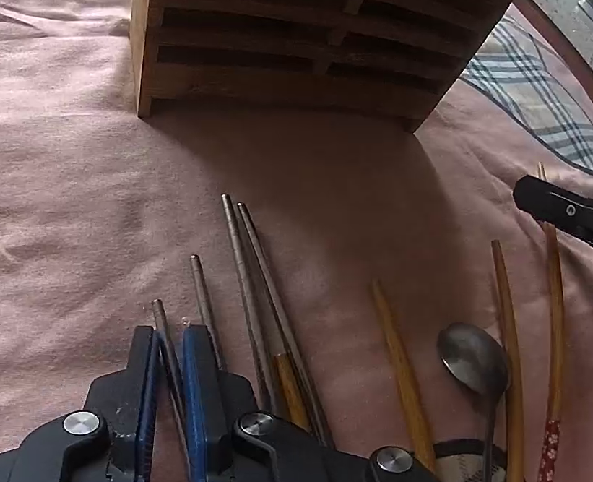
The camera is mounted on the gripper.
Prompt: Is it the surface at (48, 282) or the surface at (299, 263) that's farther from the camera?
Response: surface at (299, 263)

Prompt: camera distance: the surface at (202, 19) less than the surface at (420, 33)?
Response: Yep.

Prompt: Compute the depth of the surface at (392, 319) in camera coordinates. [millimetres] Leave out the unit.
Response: 155

